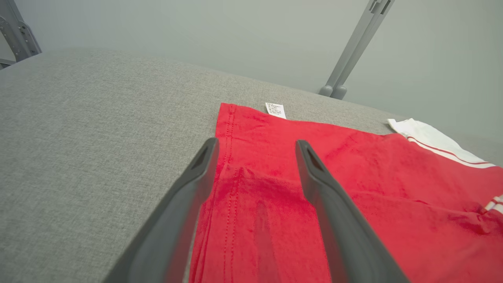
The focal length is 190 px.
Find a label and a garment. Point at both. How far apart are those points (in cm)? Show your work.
Label: at (275, 108), depth ≈ 24.8 cm
Garment: at (419, 195), depth ≈ 18.8 cm
Gap across the image ≈ 16.9 cm
Depth gap = 24.8 - 18.8 = 6.0 cm
Distance = sqrt(gap across the image^2 + depth gap^2) = sqrt(16.9^2 + 6.0^2) = 17.9 cm
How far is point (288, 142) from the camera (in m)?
0.20
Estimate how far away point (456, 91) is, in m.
0.61
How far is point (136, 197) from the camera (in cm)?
13.9
